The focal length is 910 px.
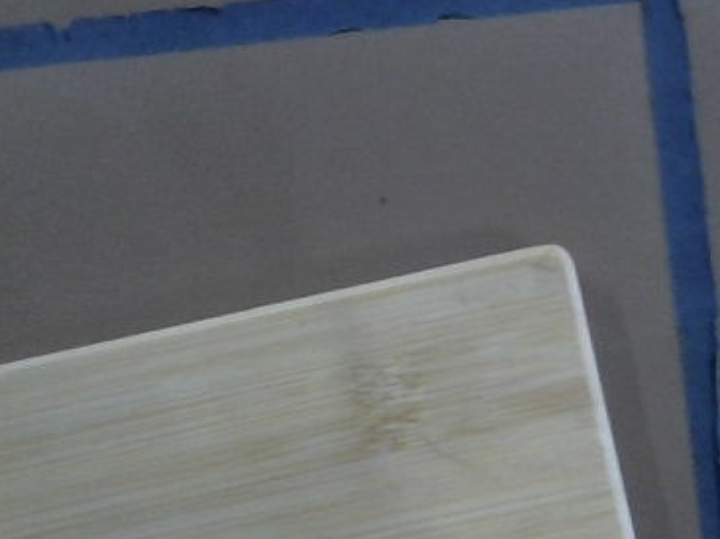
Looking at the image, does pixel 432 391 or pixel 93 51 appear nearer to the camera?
pixel 432 391

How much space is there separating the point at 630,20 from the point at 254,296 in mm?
104

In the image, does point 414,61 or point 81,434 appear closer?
point 81,434

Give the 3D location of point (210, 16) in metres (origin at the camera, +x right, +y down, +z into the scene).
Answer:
(-0.033, -0.056, 0.210)

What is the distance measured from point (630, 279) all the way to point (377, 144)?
0.063 metres

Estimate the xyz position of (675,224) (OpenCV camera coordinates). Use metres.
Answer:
(0.070, -0.010, 0.199)

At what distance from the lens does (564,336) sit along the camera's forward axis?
0.599 ft

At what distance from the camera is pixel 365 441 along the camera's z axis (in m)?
0.182

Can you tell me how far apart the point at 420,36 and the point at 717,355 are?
9.6cm

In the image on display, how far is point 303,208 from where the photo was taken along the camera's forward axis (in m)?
0.204

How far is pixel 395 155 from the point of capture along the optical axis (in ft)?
0.670

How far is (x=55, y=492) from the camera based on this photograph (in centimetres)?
18.5

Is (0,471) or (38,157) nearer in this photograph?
(0,471)

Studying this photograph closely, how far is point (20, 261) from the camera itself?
20.6 centimetres

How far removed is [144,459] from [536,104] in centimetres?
11.3

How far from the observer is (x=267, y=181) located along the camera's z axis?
20.5 centimetres

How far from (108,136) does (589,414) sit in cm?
12.1

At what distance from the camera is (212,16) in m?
0.210

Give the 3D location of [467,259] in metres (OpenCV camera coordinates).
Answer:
(0.024, -0.002, 0.200)

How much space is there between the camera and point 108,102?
0.209m

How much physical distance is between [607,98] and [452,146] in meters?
0.036
